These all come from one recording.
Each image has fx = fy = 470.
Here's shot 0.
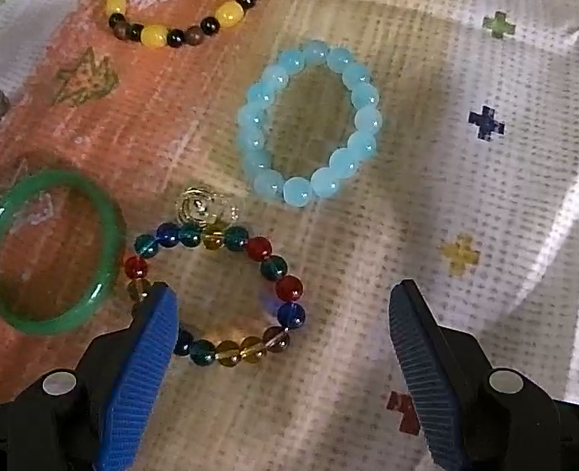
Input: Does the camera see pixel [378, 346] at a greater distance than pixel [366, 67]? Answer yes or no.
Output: no
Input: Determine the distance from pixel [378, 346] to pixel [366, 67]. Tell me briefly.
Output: ~117 mm
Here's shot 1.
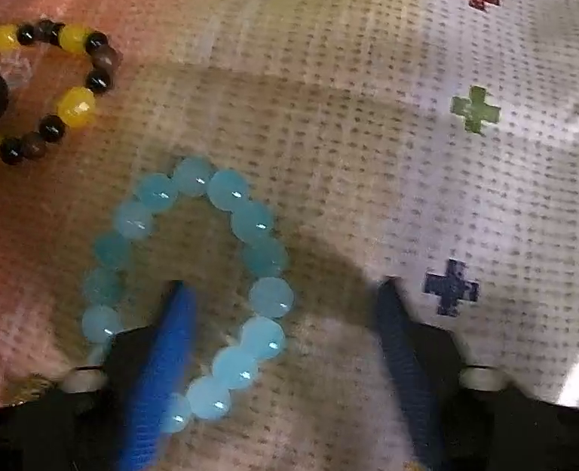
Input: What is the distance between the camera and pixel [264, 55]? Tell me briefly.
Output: Roughly 147 mm.
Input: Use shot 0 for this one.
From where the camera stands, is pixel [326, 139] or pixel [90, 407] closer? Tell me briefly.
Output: Looks like pixel [90, 407].
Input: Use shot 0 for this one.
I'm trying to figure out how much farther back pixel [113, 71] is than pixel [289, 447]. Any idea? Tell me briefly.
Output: Roughly 60 mm farther from the camera.
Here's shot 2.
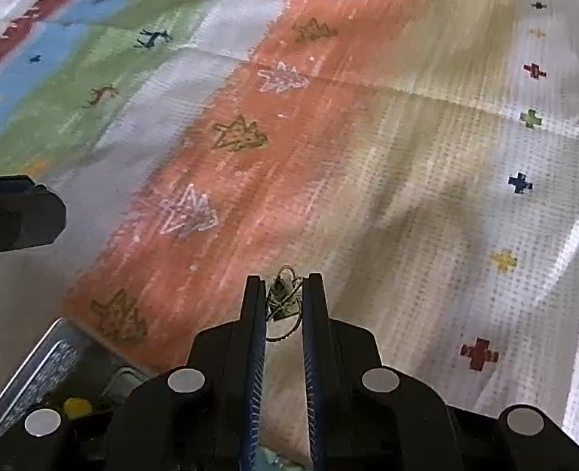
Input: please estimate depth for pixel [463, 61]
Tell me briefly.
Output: Approximately 328 mm.
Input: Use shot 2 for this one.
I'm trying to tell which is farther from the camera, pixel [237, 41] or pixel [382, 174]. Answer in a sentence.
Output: The farther one is pixel [237, 41].
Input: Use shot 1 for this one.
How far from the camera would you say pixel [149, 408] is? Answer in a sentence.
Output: It's roughly 83 mm from the lens.
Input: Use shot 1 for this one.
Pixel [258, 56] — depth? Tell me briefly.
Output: 147 mm, roughly.
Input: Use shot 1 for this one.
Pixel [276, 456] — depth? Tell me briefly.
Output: Depth: 112 mm.
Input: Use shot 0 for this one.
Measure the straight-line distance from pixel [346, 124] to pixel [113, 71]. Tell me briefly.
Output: About 120 mm, straight-line.
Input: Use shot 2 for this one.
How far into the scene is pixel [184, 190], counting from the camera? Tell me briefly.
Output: Close to 298 mm.
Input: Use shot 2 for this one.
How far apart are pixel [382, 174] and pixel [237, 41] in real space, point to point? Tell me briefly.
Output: Straight line: 188 mm.
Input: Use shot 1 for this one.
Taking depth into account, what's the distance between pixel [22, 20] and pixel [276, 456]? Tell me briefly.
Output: Somewhere around 194 mm.
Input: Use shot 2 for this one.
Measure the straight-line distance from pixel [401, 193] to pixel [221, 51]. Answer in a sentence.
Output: I'd say 204 mm.
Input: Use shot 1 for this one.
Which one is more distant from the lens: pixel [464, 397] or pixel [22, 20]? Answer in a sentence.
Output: That would be pixel [22, 20].
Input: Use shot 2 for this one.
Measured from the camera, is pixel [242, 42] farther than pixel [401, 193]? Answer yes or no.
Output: yes
